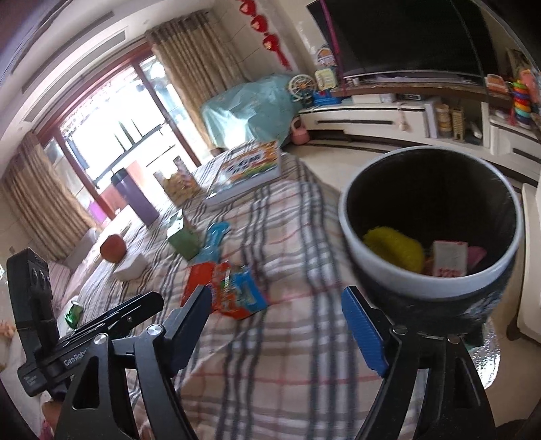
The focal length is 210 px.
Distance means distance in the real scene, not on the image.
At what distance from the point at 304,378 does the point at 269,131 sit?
182.4cm

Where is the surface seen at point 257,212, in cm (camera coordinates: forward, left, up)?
(29.9, 2.5, 2.9)

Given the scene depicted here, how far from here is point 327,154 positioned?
1492 millimetres

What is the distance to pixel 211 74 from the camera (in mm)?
1959

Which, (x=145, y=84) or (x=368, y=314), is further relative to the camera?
(x=145, y=84)

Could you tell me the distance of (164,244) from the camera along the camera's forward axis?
386mm

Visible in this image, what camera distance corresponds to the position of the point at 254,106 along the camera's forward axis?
1.666 m

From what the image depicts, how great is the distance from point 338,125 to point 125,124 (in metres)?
3.647

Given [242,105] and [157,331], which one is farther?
[242,105]

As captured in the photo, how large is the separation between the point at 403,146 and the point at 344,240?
4.293ft

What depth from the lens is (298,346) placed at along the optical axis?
14.2 cm

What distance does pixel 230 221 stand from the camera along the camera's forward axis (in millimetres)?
312

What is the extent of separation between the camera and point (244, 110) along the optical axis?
1.685 meters

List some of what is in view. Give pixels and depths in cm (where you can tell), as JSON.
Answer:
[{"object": "green carton", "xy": [184, 242], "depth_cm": 28.8}, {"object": "white wrapper", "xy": [450, 259], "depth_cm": 17.5}, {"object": "small green can", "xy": [73, 313]}, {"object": "orange-red snack wrapper", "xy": [223, 291], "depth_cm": 17.6}, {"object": "round white trash bin", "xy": [429, 281], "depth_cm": 10.7}]

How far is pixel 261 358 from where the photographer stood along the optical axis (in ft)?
0.483

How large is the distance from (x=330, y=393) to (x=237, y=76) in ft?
9.889

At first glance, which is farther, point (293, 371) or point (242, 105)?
point (242, 105)

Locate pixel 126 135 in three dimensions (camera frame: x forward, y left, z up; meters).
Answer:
(2.796, 2.719, 1.768)
